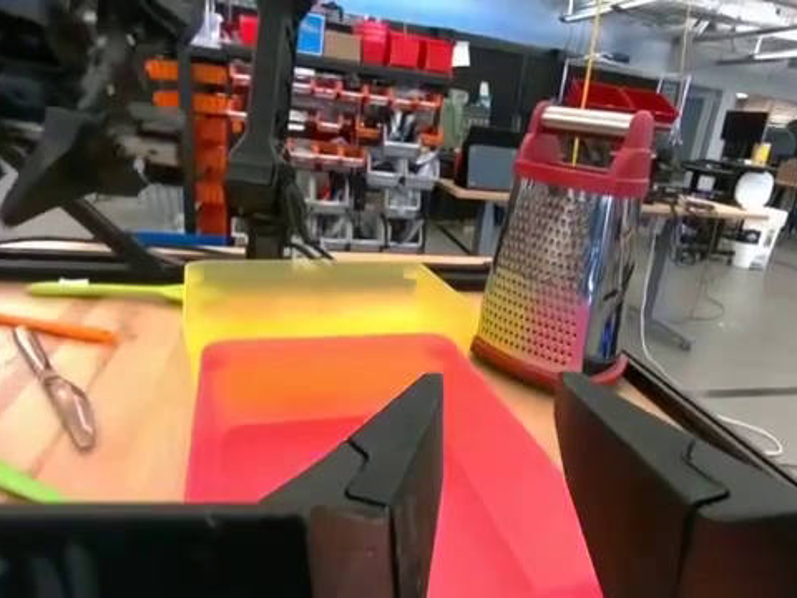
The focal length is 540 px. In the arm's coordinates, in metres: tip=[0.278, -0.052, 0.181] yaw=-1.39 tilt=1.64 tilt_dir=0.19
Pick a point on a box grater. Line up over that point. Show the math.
Box grater: pixel (552, 309)
Where the gripper would land: below the picture
Offset right in the picture ≈ 0.097 m
Offset up in the picture ≈ 0.384 m
Picture right, in the arm's axes = (cos(yaw), sin(yaw)) = (cos(-1.39), sin(-1.39)) = (0.180, -0.984)
Picture up, in the arm's axes = (-sin(yaw), cos(yaw)) = (0.984, 0.180)
Move = offset right · picture right + offset up · picture up = 0.097 · (0.180, -0.984) + 0.384 · (0.984, 0.180) = (0.395, -0.026) m
Target = tip + move = (0.278, -0.052) + (0.395, -0.026) = (0.673, -0.078) m
Length of the move = √(0.395² + (-0.026)²) = 0.396 m
Lined up before moving (within 0.02 m)? 0.396 ≥ 0.02, so no
